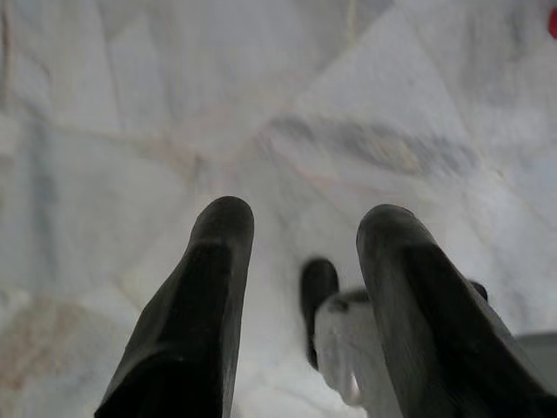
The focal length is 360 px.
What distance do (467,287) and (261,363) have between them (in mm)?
637

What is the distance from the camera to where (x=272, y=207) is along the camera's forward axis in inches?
25.74

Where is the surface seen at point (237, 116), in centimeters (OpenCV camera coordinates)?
(-8.1, -17.4, 66.2)

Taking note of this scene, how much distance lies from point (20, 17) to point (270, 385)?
2.814 ft

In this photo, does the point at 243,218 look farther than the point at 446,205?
No

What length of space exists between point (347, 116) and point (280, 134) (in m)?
0.128

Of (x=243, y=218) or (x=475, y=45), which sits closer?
(x=243, y=218)

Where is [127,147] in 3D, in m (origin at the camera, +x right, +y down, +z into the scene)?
(-0.289, -0.117, 0.669)

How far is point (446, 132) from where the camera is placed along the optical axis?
0.651 meters

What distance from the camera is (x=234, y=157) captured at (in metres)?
0.660

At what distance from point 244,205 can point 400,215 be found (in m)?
0.042

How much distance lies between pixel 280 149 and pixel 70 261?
0.446 m

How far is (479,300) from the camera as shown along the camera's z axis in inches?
2.66

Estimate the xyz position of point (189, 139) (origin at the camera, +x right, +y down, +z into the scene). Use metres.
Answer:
(-0.170, -0.130, 0.664)

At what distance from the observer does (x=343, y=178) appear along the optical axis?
2.140ft

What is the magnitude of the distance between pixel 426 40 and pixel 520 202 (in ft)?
1.134

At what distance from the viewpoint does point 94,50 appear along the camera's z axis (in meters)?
0.681

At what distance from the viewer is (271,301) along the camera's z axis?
25.46 inches

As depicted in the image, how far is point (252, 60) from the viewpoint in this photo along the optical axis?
0.665m

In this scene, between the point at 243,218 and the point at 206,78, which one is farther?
the point at 206,78

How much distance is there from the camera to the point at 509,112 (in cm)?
65.1
